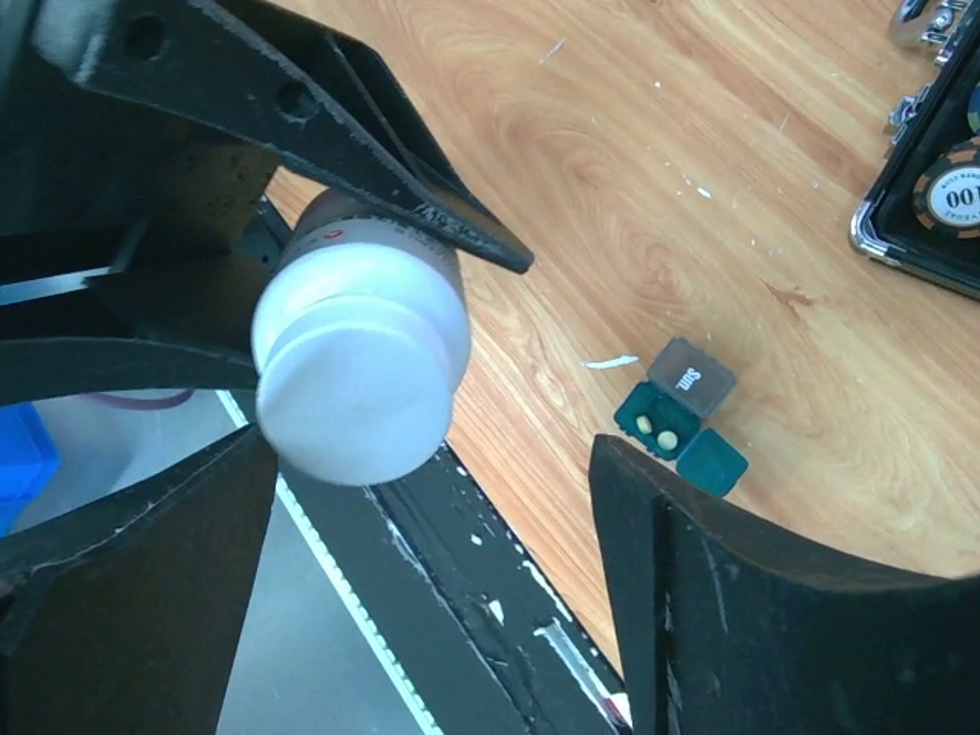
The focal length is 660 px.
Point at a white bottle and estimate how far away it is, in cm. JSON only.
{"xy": [360, 328], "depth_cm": 12.2}
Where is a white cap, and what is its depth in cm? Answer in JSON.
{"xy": [356, 383], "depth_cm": 12.7}
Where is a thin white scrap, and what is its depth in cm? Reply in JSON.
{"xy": [622, 360], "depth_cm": 37.5}
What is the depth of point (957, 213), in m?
0.292
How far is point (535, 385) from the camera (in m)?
0.397
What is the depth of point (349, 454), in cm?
13.5
